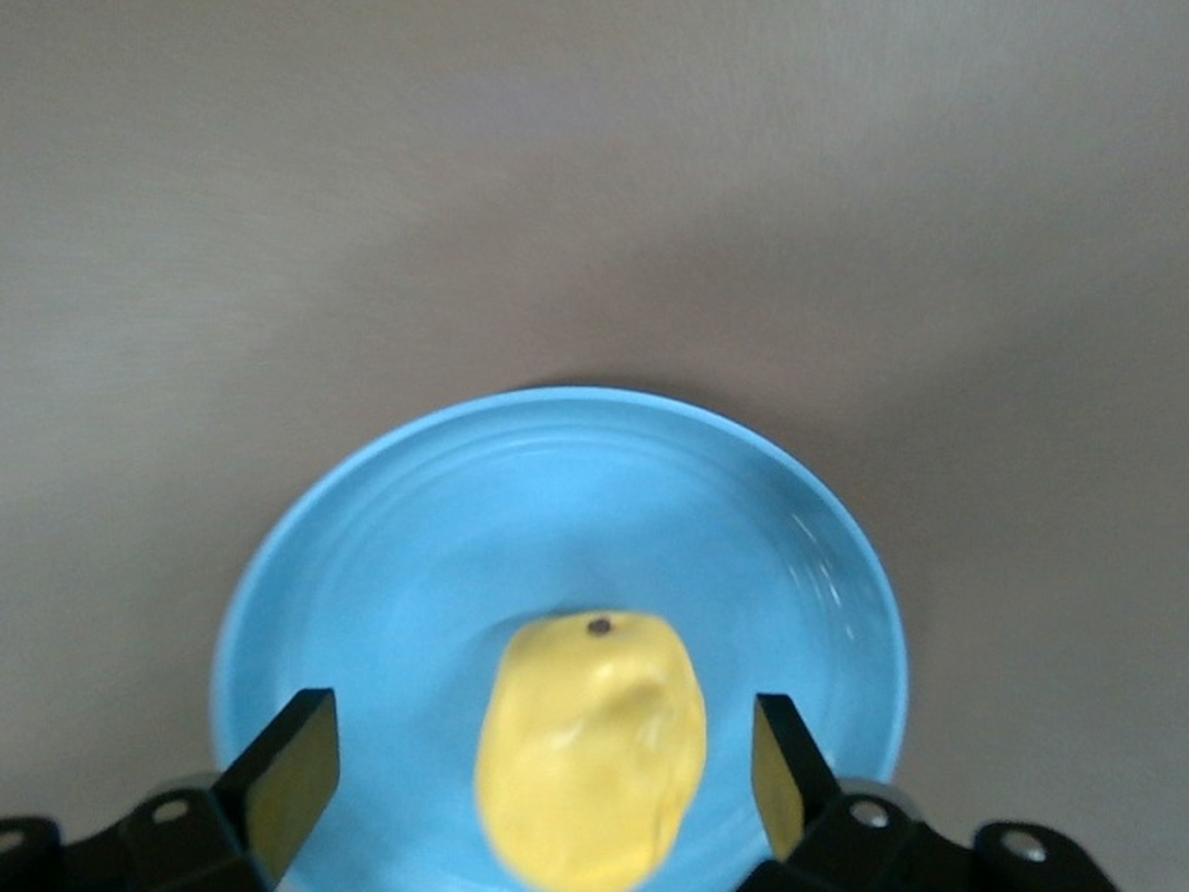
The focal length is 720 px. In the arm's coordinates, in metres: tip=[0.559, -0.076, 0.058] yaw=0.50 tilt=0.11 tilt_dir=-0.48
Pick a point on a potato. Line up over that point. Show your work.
Potato: pixel (589, 746)
Going straight down, the gripper lands at: (550, 657)
Gap right in the picture ~ 0.009 m
Gap up in the picture ~ -0.017 m
Picture right, in the arm's axes = (cos(yaw), sin(yaw)) = (cos(0.50), sin(0.50)) = (0.878, 0.479)
Picture up, in the arm's axes = (-sin(yaw), cos(yaw)) = (-0.479, 0.878)
Move = gap right * picture right + gap up * picture up = 0.009 * (0.878, 0.479) + (-0.017) * (-0.479, 0.878) = (0.016, -0.011) m
New position = tip + move = (0.559, -0.076) + (0.016, -0.011) = (0.575, -0.087) m
Length of the move = sqrt(0.016**2 + (-0.011)**2) = 0.019 m
Lined up before moving (within 0.02 m)? 0.019 < 0.02, so yes
